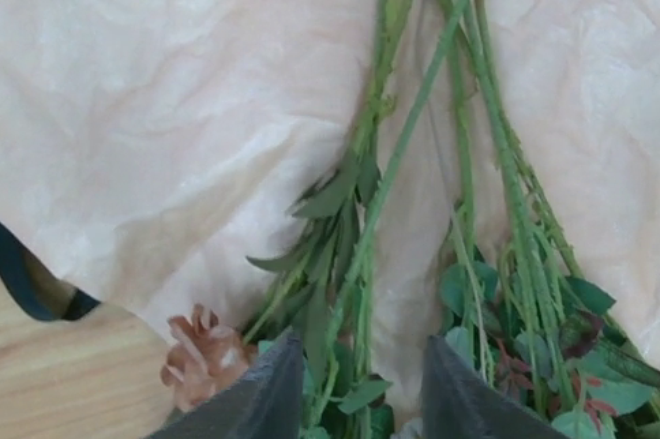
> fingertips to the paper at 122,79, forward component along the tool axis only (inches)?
7.0
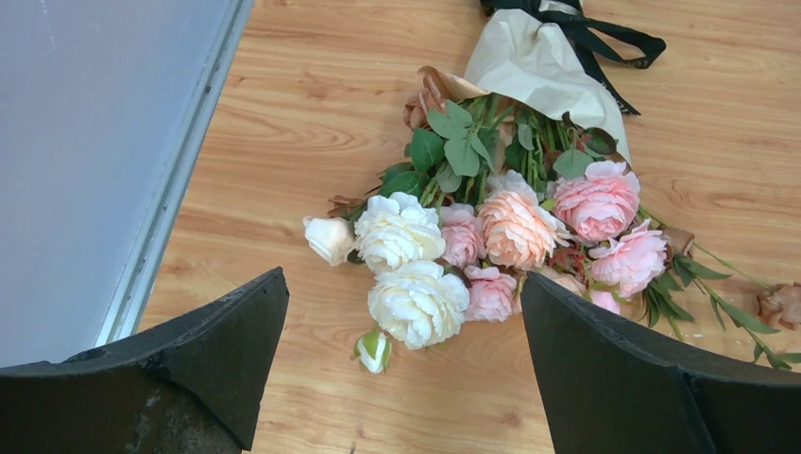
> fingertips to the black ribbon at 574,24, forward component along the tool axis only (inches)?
15.5
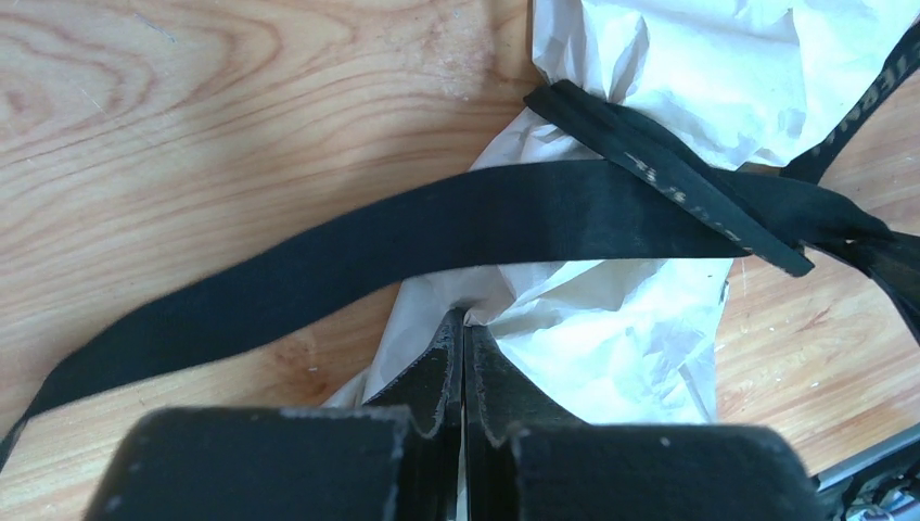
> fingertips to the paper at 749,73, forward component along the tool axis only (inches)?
1.3
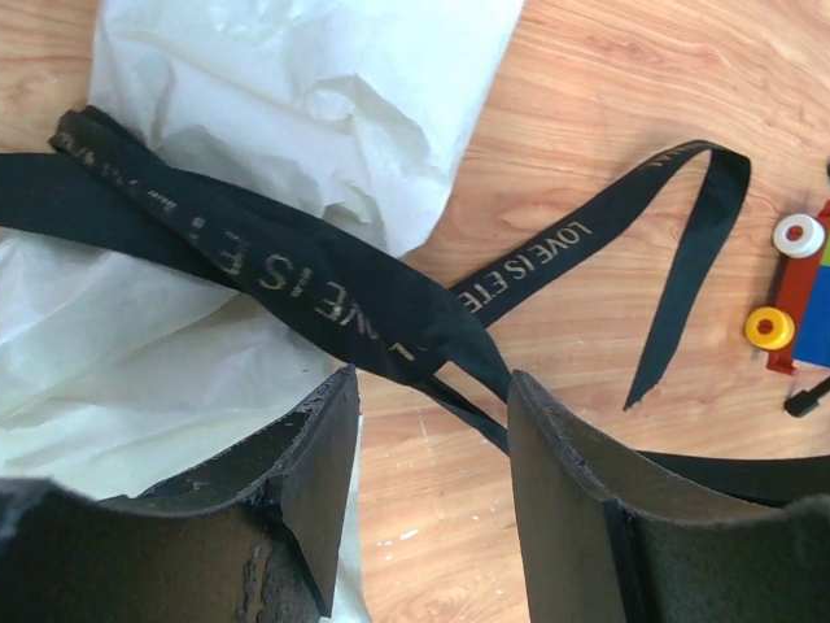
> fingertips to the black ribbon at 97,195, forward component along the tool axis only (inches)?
1.4
